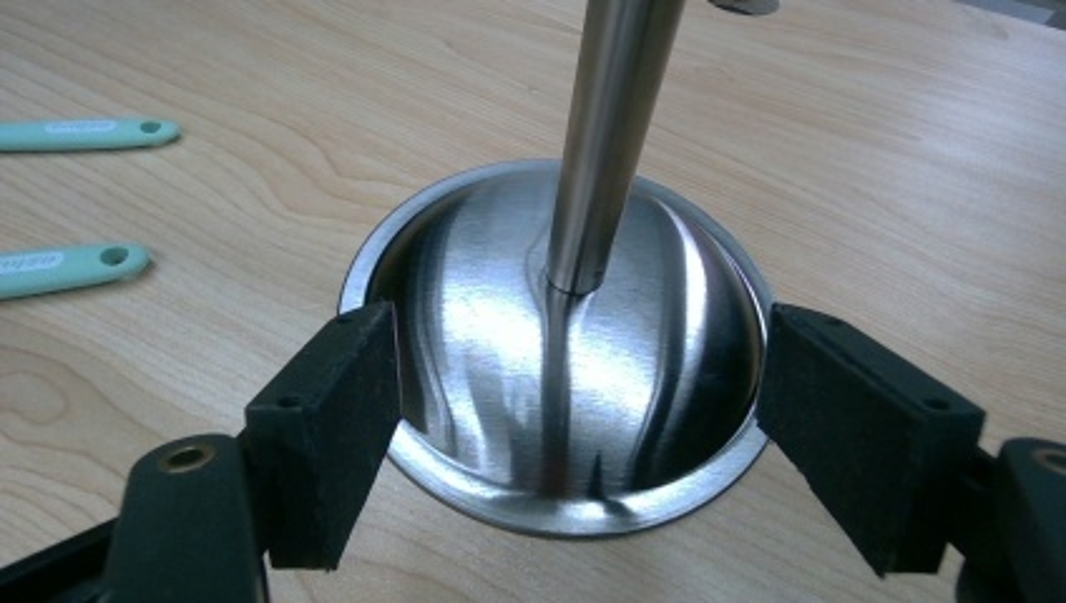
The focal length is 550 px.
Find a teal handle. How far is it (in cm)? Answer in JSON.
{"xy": [38, 270], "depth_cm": 16.7}
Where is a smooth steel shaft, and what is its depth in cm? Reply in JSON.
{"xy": [619, 111], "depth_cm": 11.5}
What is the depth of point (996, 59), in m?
0.31
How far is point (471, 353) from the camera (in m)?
0.16
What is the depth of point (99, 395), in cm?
15.3
